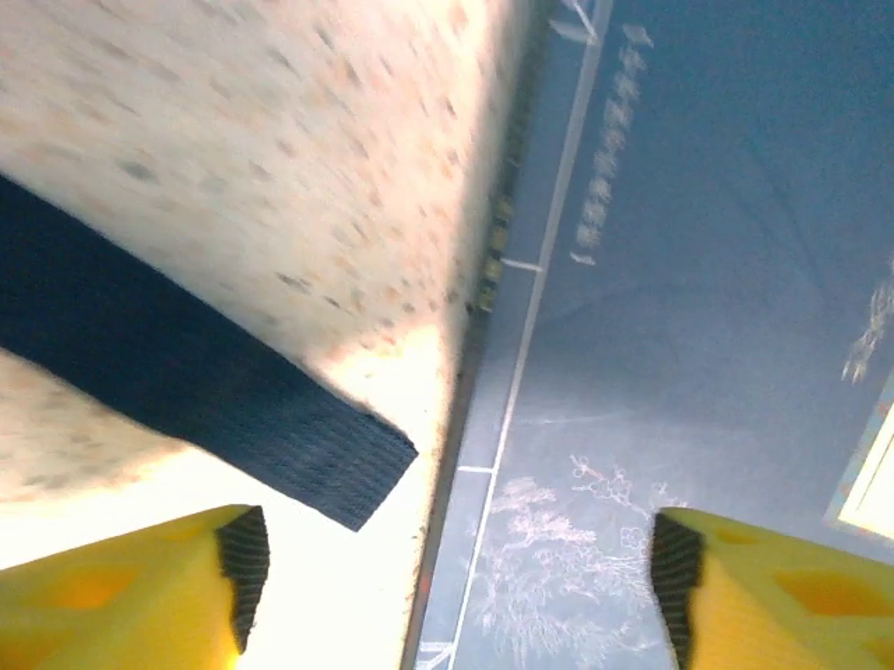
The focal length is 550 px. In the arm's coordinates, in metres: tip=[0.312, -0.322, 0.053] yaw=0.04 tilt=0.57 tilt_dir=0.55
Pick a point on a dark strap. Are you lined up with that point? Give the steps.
Dark strap: pixel (182, 377)
Where the gripper would land: (373, 451)
Error right in the image ≈ -0.039 m
Error up in the image ≈ 0.024 m
Image right, in the arm's axes = (cos(yaw), sin(yaw)) = (cos(0.04), sin(0.04)) = (0.999, 0.040)
Image up, in the arm's axes = (-sin(yaw), cos(yaw)) = (-0.040, 0.999)
Move = error right × image right + error up × image up = -0.039 × (0.999, 0.040) + 0.024 × (-0.040, 0.999) = (-0.040, 0.022) m
Goal = tip + move = (0.312, -0.322) + (-0.040, 0.022) = (0.272, -0.300) m
Distance to move = √((-0.040)² + 0.022²) = 0.046 m
Lined up (within 0.02 m)? 0.046 ≥ 0.02, so no
